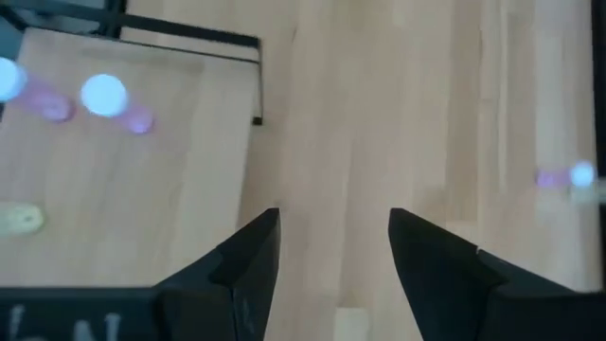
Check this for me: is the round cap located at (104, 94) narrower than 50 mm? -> yes
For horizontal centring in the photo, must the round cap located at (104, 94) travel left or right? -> right
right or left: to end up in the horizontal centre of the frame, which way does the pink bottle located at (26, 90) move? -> right
